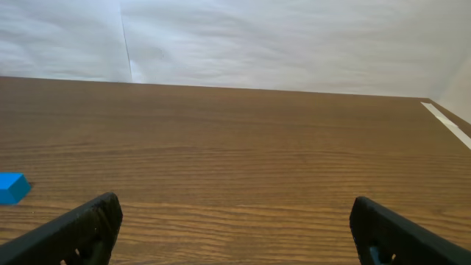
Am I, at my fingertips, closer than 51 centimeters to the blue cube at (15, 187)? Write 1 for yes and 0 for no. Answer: 1
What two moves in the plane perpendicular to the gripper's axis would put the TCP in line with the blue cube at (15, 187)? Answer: 26.4 centimeters to the left / 11.6 centimeters down
